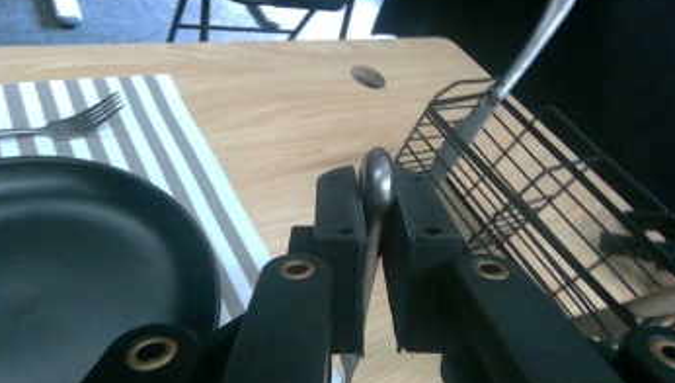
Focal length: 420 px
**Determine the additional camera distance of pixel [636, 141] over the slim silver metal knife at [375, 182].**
1126 mm

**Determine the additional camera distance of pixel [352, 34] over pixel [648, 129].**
694 mm

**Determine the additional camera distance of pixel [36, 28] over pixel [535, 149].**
688 mm

